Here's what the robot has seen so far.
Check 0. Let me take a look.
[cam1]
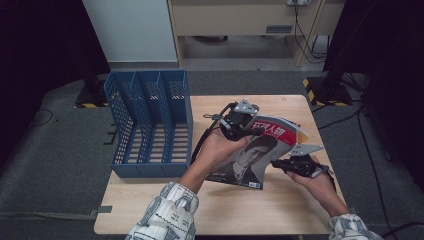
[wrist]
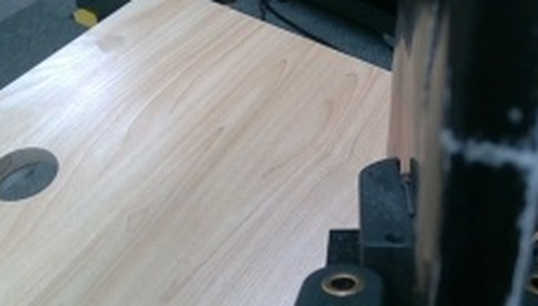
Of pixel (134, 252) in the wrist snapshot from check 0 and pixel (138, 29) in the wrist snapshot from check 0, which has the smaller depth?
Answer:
pixel (134, 252) in the wrist snapshot from check 0
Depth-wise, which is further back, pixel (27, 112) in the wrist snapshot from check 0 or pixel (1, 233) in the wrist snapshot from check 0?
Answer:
pixel (27, 112) in the wrist snapshot from check 0
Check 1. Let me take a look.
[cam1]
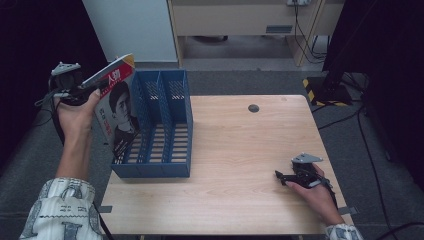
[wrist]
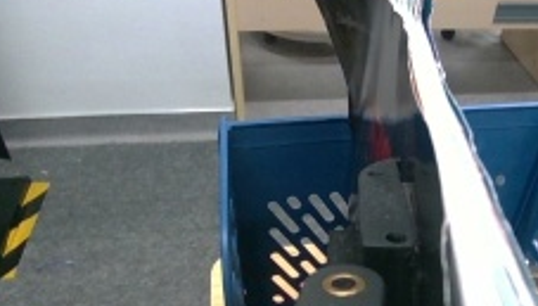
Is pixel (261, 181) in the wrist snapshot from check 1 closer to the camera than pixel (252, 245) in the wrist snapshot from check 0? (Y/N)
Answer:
Y
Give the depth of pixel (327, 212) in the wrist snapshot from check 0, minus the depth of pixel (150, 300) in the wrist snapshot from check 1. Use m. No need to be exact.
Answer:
-0.82 metres
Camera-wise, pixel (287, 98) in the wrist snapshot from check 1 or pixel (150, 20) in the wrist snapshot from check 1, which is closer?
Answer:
pixel (150, 20) in the wrist snapshot from check 1
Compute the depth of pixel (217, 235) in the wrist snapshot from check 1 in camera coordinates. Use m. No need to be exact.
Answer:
around 1.35 metres
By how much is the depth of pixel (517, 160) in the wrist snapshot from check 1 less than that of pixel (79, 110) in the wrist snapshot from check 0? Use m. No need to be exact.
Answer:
0.20 metres
